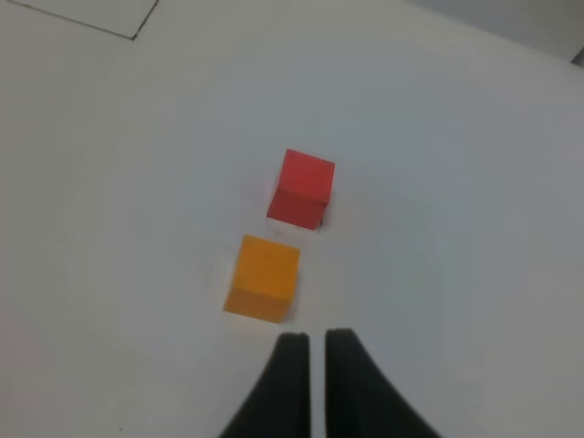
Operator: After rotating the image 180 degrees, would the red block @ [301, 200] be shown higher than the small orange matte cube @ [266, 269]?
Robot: No
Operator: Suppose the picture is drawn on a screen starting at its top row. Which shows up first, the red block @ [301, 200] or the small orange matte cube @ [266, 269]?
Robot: The red block
